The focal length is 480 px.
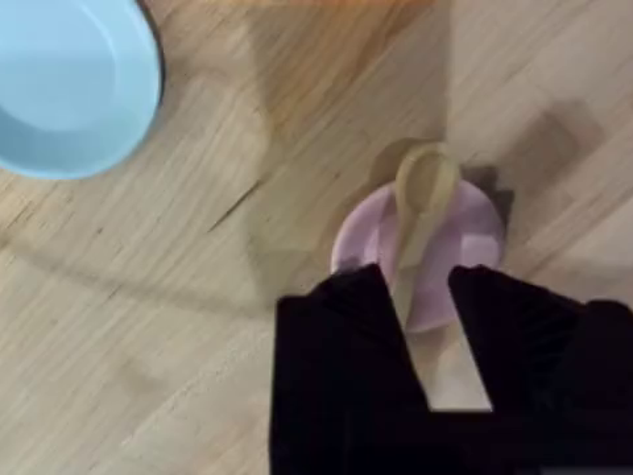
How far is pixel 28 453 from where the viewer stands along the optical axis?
0.792 ft

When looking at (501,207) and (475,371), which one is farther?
(475,371)

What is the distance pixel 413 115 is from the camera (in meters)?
0.20

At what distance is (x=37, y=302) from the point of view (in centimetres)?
20.7

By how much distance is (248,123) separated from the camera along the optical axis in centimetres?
18.9

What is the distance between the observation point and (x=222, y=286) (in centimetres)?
21.8

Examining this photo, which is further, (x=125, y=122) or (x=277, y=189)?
(x=277, y=189)

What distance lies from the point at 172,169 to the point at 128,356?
9.6 centimetres

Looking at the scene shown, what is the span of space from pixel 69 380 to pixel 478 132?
8.63 inches

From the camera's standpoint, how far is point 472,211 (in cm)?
21.1

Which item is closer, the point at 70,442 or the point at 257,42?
the point at 257,42

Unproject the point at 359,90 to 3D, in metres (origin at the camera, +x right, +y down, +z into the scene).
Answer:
(0.017, -0.058, 0.191)

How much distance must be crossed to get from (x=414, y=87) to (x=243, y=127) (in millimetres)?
70

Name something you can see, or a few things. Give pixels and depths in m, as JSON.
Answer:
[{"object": "pink plate", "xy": [367, 238], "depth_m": 0.213}, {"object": "wooden spoon", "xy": [420, 210], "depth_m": 0.198}]

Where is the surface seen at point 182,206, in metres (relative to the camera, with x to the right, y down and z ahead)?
(-0.056, -0.013, 0.199)

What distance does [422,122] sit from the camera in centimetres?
20.0

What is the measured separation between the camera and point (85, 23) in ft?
0.53
